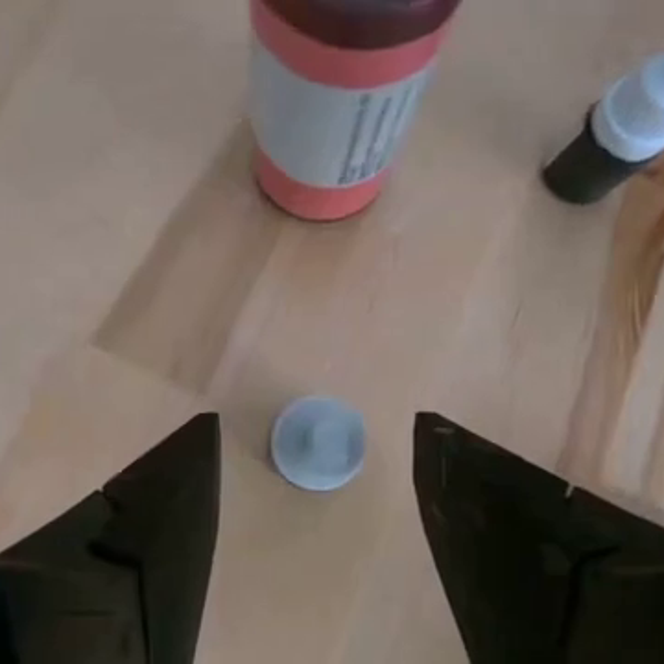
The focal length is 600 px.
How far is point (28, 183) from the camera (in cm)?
15.4
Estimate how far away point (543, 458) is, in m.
0.141
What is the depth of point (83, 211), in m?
0.152
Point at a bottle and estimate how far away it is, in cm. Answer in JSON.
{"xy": [639, 118], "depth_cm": 12.2}
